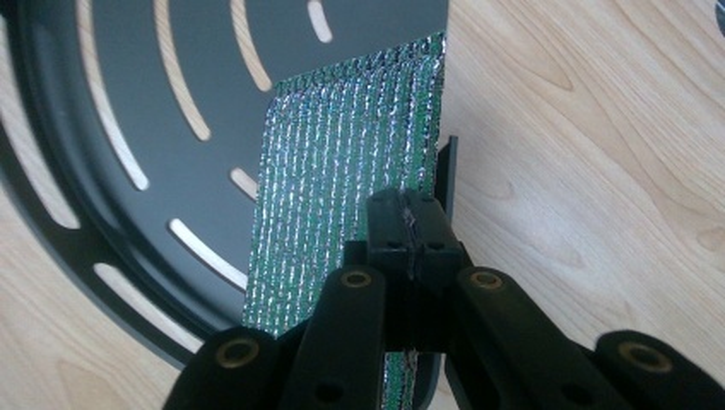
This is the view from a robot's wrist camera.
How far back from the lens is pixel x=601, y=151 in centimetres? 19.2 centimetres
Roughly how far is pixel x=120, y=284 from pixel x=599, y=70 in the actual scene in centimetres? 25.9 centimetres
Find the depth of the dark fan-shaped tray at x=129, y=94. Give it in centimetres. 19.1 centimetres
Depth difference? pixel x=120, y=284 vs. the shiny green pouch at x=342, y=180. Give it in centimetres. 2.2 centimetres
Please tell me the depth of pixel x=120, y=361 as seen from the camera. Give it in centimetres. 18.5 centimetres
